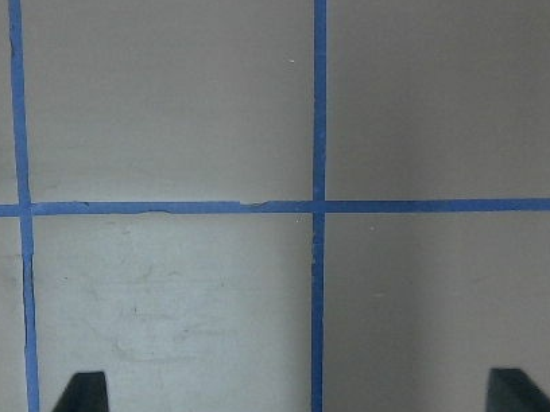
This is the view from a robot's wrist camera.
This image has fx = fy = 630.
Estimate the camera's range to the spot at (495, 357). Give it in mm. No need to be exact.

517 mm

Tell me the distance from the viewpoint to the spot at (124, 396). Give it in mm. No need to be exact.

507 mm

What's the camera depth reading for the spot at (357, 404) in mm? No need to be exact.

513 mm

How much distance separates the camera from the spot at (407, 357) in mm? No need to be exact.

514 mm

